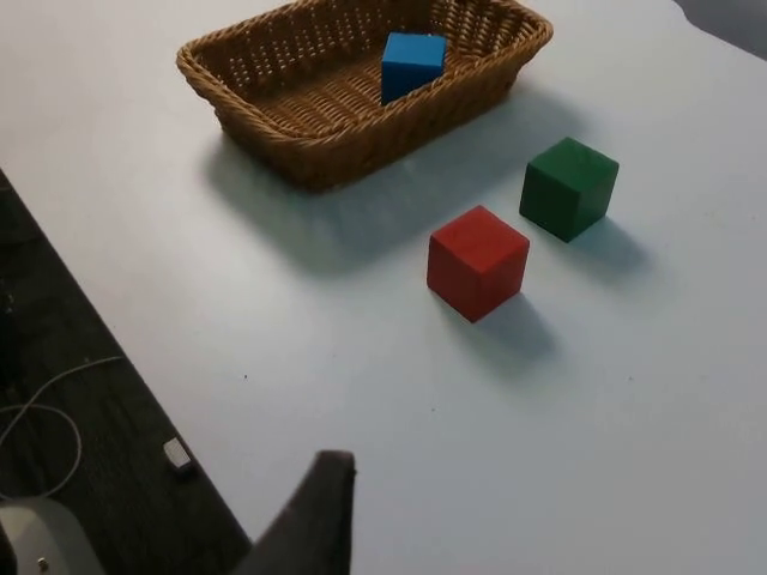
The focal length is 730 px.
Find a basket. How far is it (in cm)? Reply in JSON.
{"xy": [289, 77], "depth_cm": 69.3}
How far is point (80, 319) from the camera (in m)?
1.540
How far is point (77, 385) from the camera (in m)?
1.427
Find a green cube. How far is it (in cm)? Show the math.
Position in the image: (571, 179)
Opposite edges: (546, 229), (587, 147)
Size in the image = √((587 − 546)² + (229 − 147)²) = 92 px
Physical size ≈ 6.8 cm
Depth = focal length × physical size ÷ size in the image = 730 × 6.8 ÷ 92 = 54.0 cm
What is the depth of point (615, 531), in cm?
41.0
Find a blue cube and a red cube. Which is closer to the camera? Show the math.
Blue cube: pixel (414, 56), depth ≈ 62.3 cm
Red cube: pixel (477, 254), depth ≈ 48.4 cm
Depths: 48.4 < 62.3
Closer: red cube
